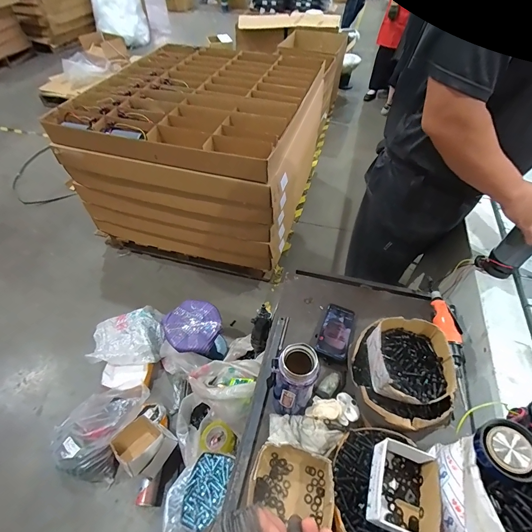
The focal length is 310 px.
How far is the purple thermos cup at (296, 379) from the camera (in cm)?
60.5
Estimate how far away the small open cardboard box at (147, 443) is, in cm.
107.9
